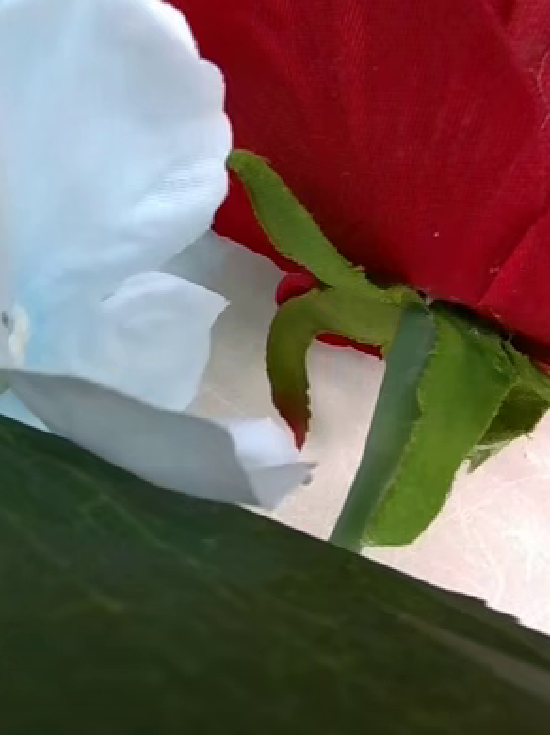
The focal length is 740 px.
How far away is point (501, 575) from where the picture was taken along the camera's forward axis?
0.145 m

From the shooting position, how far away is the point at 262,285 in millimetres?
128

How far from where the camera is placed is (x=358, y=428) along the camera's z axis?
136 millimetres

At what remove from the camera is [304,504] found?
0.138 meters

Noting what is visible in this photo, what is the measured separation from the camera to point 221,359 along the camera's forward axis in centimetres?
13.0

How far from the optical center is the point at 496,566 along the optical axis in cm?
14.5

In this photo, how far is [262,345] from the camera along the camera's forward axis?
131 millimetres

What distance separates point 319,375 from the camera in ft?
0.435
